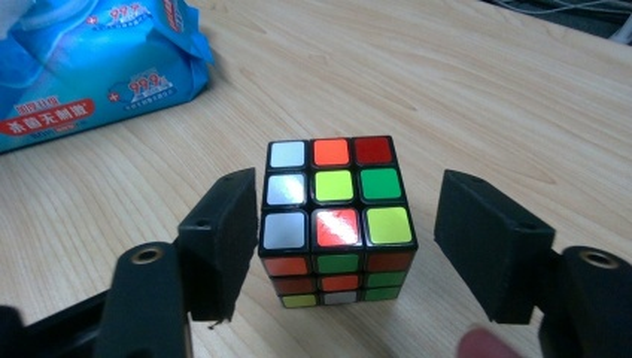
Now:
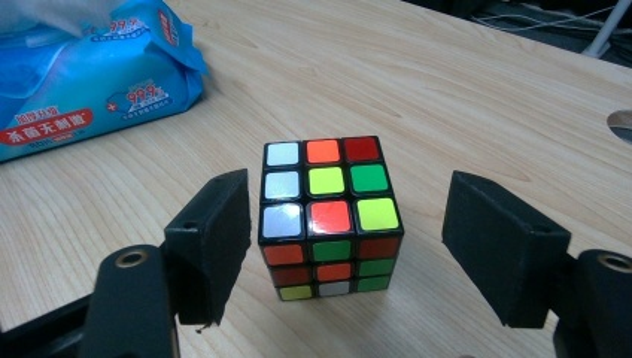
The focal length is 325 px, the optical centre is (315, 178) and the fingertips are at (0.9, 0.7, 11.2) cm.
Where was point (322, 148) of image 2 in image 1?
[330, 148]
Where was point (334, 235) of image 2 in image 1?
[341, 247]
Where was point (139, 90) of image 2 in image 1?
[142, 79]
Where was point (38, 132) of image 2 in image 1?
[39, 122]
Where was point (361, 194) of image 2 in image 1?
[371, 202]
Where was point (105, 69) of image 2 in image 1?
[106, 58]
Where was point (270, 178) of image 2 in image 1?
[273, 181]
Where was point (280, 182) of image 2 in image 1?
[284, 186]
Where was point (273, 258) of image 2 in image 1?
[274, 269]
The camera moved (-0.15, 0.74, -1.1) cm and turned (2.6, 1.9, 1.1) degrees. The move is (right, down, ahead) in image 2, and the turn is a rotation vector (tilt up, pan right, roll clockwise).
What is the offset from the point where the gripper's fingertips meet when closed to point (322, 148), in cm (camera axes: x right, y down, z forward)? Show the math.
Same point in image 1: (330, 148)
Lens distortion: small
Without the rotation = (330, 148) rotated by (-2.6, -1.9, -1.1) degrees = (319, 163)
Disparity in y = 163 − 148 = 15 px
Pixels from centre = 163 − 178 = -15 px
Depth = (focal length × move down − pixels from centre × move ahead) ÷ disparity = (325 × 0.74 − (-15) × (-1.1)) ÷ 15 = (240.5 − 16.5) ÷ 15 = 224 ÷ 15 = 14.9 cm
Right of the camera = (x − centre x) × depth ÷ focal length = (322 − 315) × 14.9 ÷ 325 = 0.3 cm
Down from the camera = (y − centre y) × depth ÷ focal length = (148 − 178) × 14.9 ÷ 325 = -1.4 cm
From the fingertips = (right, down, depth) − fingertips = (0.3, -1.4, 14.9) − (0.9, 0.7, 11.2) = (-0.6, -2.1, 3.7) cm
If I closed now, would that point be between the fingertips? no
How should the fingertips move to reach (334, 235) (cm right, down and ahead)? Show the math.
Same point in image 1: (341, 247)
Lens distortion: small
Without the rotation = (341, 247) rotated by (-2.6, -1.9, -1.1) degrees = (332, 262)
Disparity in y = 262 − 235 = 27 px
Pixels from centre = 262 − 178 = 84 px
Depth = (focal length × move down − pixels from centre × move ahead) ÷ disparity = (325 × 0.74 − 84 × (-1.1)) ÷ 27 = (240.5 − (-92.4)) ÷ 27 = 332.9 ÷ 27 = 12.3 cm
Right of the camera = (x − centre x) × depth ÷ focal length = (334 − 315) × 12.3 ÷ 325 = 0.7 cm
Down from the camera = (y − centre y) × depth ÷ focal length = (235 − 178) × 12.3 ÷ 325 = 2.2 cm
From the fingertips = (right, down, depth) − fingertips = (0.7, 2.2, 12.3) − (0.9, 0.7, 11.2) = (-0.2, 1.5, 1.1) cm
If I closed now, would that point be between the fingertips? maybe
